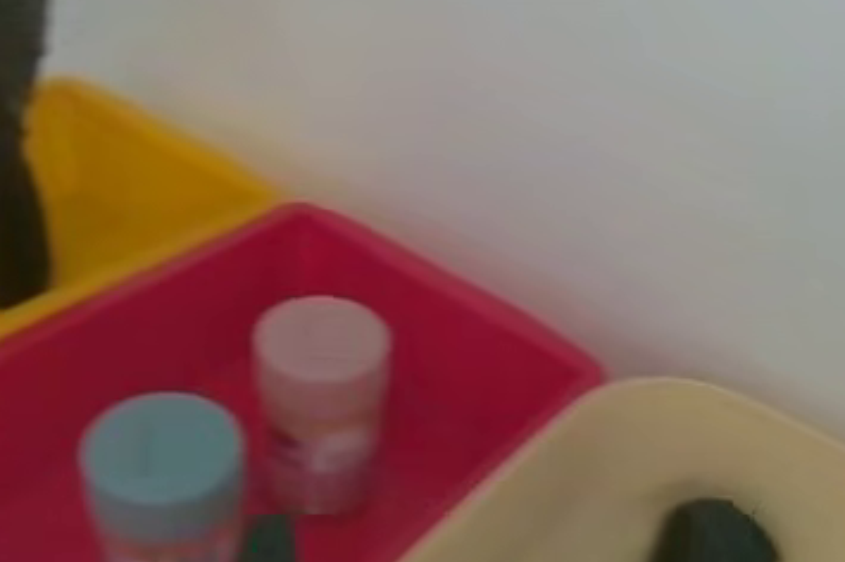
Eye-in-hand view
Taking its longest dimension, the white-lidded jar at [317, 346] measures about 8.8 cm.
The physical width of the white-lidded jar at [317, 346] comes out to 4.3 cm.
The real width of the lid at [158, 460] is roughly 4.8 cm.
Of the lid at [158, 460] and the white-lidded jar at [317, 346], the more remote from the camera is the white-lidded jar.
